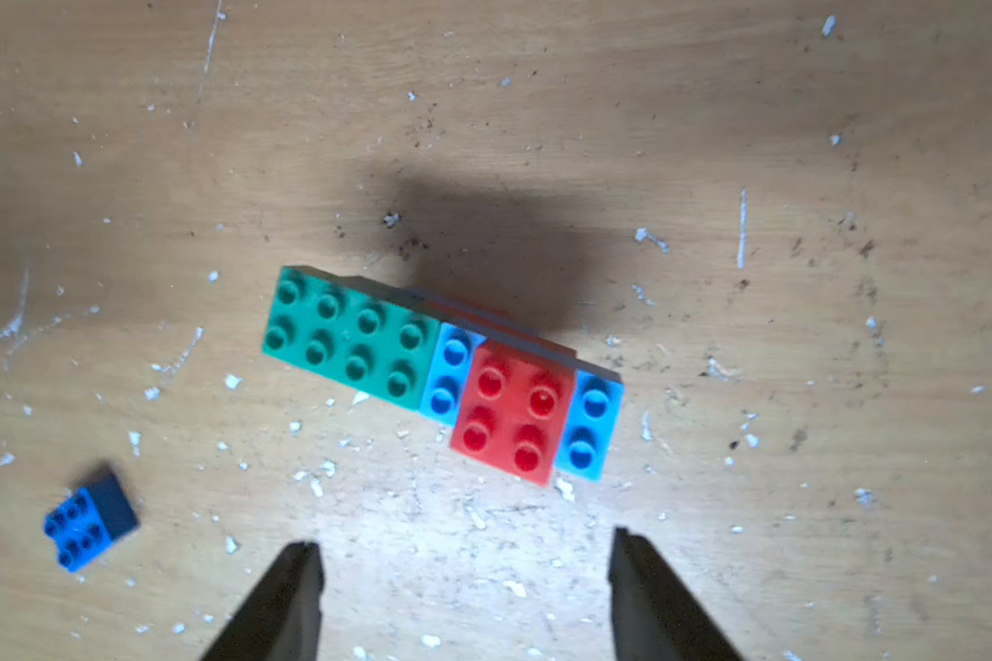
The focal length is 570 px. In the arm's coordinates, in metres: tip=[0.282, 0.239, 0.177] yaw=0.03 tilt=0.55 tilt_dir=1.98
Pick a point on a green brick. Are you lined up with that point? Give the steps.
Green brick: at (348, 334)
Where the gripper would land: (507, 445)
Offset right in the image ≈ -0.059 m
Offset up in the image ≈ 0.028 m
Image right, in the arm's axes = (cos(yaw), sin(yaw)) = (cos(0.03), sin(0.03)) = (1.000, 0.030)
Image up, in the arm's axes = (-sin(yaw), cos(yaw)) = (-0.030, 1.000)
Move = offset right · image right + offset up · image up = -0.059 · (1.000, 0.030) + 0.028 · (-0.030, 1.000) = (-0.060, 0.026) m
New position = tip + move = (0.282, 0.239) + (-0.060, 0.026) = (0.222, 0.265) m
Length of the move = √((-0.060)² + 0.026²) = 0.065 m
Lined up (within 0.02 m)? 0.065 ≥ 0.02, so no
